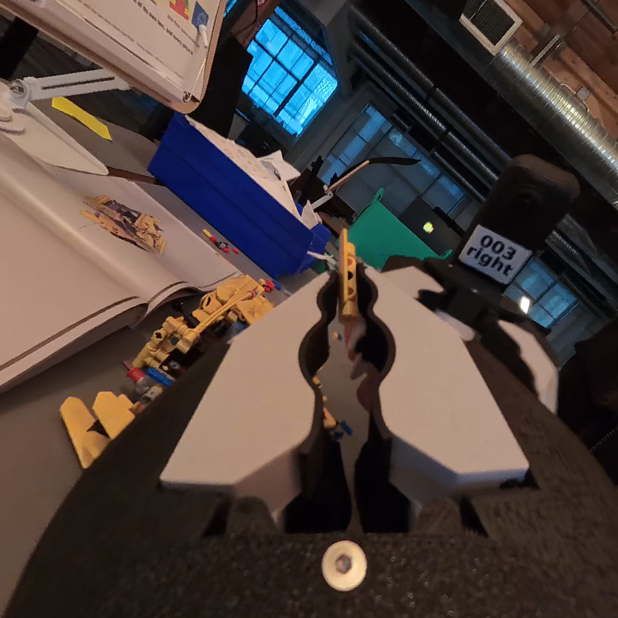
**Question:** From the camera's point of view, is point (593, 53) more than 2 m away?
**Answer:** Yep

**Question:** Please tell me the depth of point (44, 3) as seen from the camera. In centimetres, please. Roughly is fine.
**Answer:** 27 cm

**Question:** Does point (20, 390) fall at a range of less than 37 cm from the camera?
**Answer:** Yep

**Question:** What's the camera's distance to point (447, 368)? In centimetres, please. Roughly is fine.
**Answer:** 8 cm

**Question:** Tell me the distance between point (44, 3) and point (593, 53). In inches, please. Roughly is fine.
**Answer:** 183 in

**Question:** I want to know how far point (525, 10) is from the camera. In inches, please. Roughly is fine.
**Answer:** 134 in

